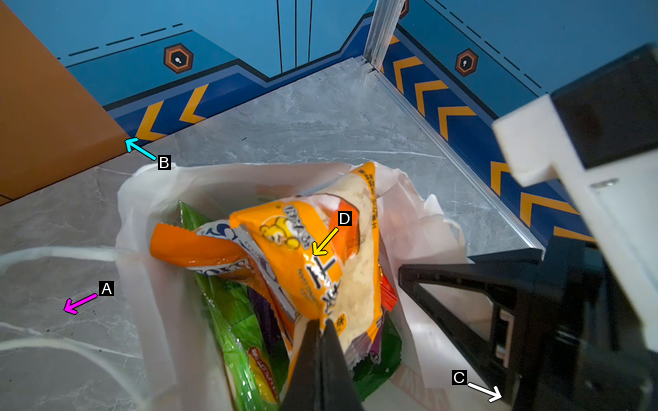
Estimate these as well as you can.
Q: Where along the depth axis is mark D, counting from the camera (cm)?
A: 8 cm
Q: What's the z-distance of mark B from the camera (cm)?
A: 43 cm
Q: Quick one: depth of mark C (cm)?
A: 12 cm
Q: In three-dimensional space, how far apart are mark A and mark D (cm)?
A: 45 cm
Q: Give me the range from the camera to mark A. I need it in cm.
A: 32 cm
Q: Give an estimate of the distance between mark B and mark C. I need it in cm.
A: 58 cm
